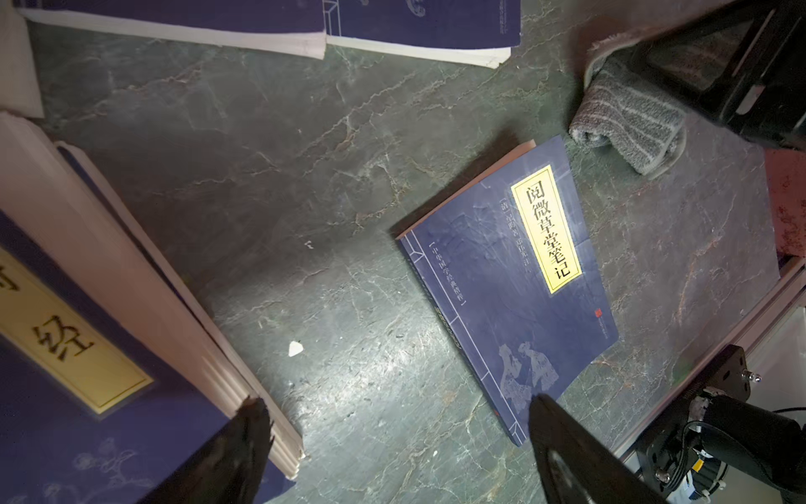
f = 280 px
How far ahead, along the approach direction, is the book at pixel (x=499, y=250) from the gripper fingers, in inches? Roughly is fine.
5 in from the fingertips.
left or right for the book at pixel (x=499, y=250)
The book at pixel (x=499, y=250)? right.
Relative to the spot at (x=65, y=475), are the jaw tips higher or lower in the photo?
The jaw tips are higher in the photo.
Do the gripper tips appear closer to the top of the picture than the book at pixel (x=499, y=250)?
No.
